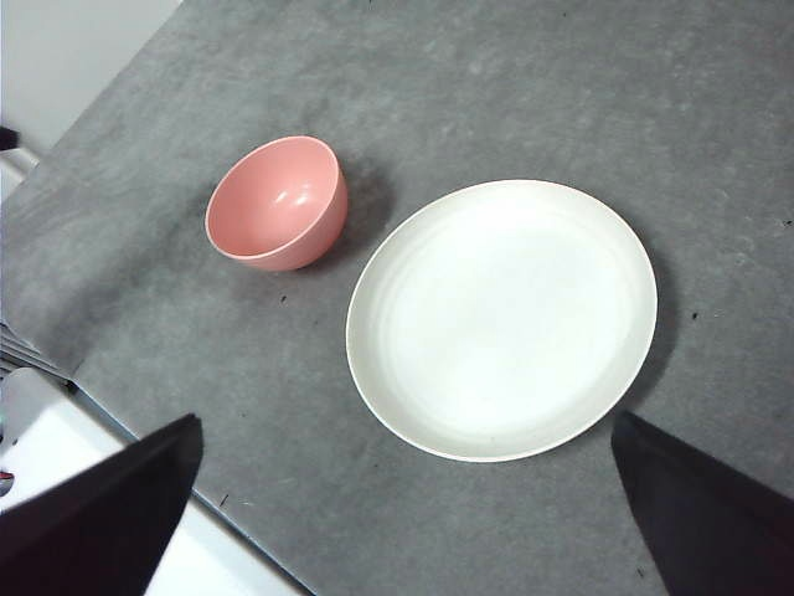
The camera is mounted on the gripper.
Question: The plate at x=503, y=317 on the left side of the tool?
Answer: No.

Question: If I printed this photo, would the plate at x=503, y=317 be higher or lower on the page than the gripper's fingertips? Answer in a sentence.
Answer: The plate at x=503, y=317 is higher in the photo.

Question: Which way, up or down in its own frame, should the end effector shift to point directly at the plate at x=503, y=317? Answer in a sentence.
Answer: It's down in the gripper's frame.

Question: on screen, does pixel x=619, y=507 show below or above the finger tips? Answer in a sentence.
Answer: In the frame, pixel x=619, y=507 is below the finger tips.

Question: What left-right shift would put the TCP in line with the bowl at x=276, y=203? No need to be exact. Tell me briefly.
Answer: Roughly 117 millimeters left for the bowl at x=276, y=203.

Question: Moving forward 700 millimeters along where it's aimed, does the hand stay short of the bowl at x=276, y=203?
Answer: No.

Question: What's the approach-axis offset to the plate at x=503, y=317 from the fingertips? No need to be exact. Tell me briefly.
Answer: About 242 millimeters.

